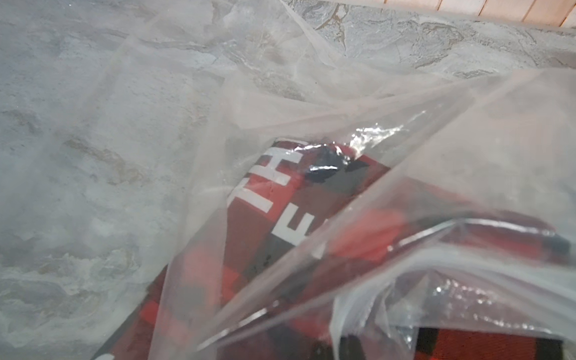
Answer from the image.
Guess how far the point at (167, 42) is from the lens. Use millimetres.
Around 331 mm.

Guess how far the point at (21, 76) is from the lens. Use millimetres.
Around 304 mm.

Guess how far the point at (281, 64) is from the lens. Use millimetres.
Around 326 mm.

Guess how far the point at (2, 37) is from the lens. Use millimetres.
Around 324 mm.

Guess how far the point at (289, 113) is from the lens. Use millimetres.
Around 296 mm.

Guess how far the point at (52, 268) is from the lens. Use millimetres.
Around 233 mm.

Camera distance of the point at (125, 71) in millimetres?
Around 311 mm.

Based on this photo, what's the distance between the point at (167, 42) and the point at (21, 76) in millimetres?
Around 114 mm.

